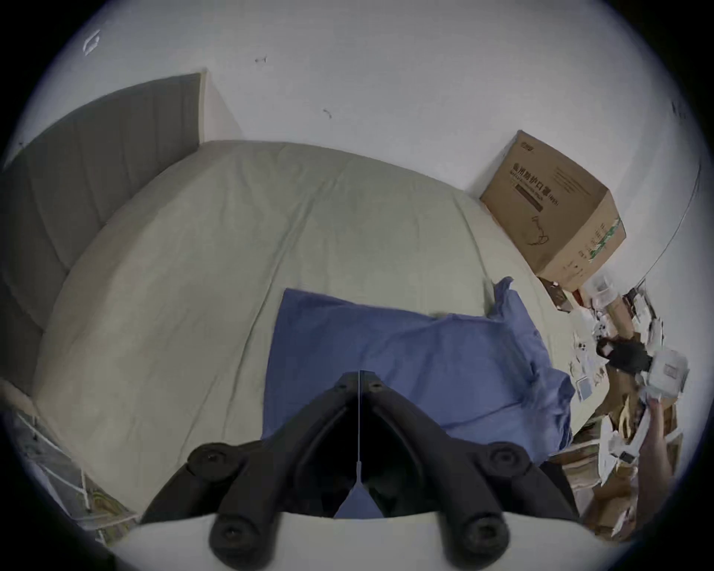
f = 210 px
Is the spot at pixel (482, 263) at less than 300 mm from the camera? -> No.
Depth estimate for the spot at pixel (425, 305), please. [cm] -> Around 37.9 cm.
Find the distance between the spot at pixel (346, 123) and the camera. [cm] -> Around 73.8 cm.
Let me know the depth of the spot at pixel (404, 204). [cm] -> Around 62.0 cm.
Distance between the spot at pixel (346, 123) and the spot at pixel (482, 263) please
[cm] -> Around 78.6 cm.
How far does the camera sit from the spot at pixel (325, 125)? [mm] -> Around 742 mm.
